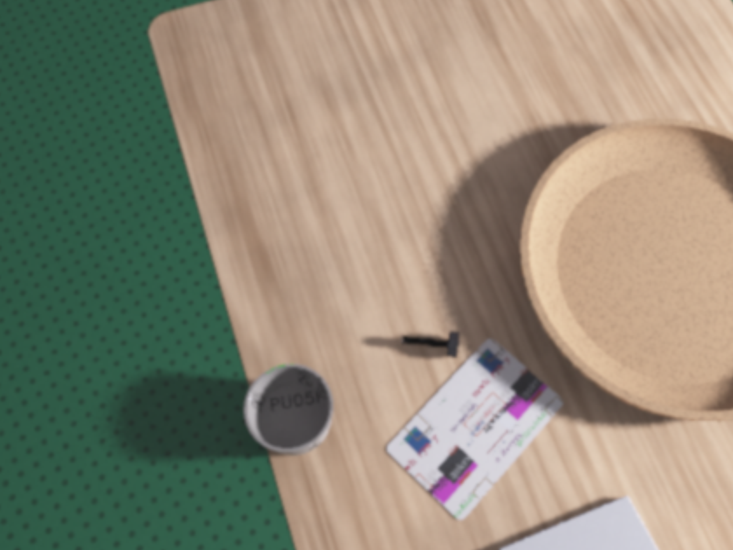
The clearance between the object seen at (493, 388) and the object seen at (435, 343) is 0.6 cm.
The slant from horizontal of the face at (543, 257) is 29 degrees.
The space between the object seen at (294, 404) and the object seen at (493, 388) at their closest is 3.3 cm.
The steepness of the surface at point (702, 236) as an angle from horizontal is 0 degrees.
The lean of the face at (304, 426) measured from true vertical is 90 degrees.
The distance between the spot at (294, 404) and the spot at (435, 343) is 8.3 cm.
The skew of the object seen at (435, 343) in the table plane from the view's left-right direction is 6 degrees.
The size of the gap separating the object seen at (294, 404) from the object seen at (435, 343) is 5.0 cm.
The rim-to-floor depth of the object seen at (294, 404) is 2.5 cm.
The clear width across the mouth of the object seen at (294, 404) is 4.2 cm.
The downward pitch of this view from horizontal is 68 degrees.
